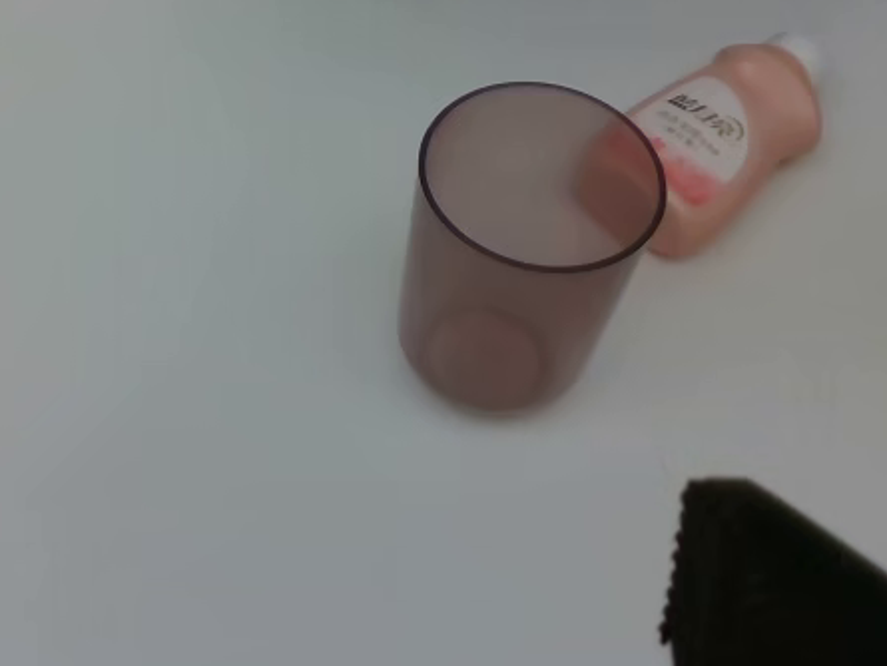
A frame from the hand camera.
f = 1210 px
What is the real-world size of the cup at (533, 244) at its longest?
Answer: Around 4.2 inches
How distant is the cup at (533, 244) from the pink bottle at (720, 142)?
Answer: Around 3.5 inches
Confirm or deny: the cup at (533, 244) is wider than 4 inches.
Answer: No
